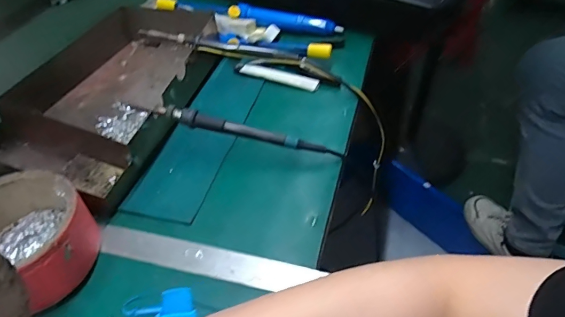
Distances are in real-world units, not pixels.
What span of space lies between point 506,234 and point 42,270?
0.917 m

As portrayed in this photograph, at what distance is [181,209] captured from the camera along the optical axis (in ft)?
1.470

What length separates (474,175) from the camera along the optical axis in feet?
4.670

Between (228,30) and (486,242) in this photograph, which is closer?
(228,30)

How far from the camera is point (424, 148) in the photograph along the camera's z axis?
1.465m

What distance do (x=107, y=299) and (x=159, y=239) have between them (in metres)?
0.070

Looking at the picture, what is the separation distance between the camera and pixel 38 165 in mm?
481

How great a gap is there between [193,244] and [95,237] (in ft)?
0.319

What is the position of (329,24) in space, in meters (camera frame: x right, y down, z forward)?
(0.076, -0.216, 0.686)

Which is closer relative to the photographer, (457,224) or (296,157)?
(296,157)

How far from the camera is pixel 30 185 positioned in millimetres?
433

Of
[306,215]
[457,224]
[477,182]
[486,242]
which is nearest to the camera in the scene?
[306,215]

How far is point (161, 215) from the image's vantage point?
17.45 inches

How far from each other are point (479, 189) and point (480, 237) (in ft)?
1.397

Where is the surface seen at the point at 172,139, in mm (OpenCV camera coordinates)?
(-136, -24, 527)

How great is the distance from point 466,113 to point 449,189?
37.9cm

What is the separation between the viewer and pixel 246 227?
1.428 feet

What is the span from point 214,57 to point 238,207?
24.3 centimetres

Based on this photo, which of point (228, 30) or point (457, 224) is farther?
point (457, 224)

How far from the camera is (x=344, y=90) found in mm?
577

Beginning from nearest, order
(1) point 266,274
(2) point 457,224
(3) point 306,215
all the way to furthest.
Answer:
(1) point 266,274
(3) point 306,215
(2) point 457,224

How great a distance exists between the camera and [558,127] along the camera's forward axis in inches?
29.70

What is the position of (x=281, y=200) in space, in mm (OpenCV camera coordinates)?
(-1, 45, 455)
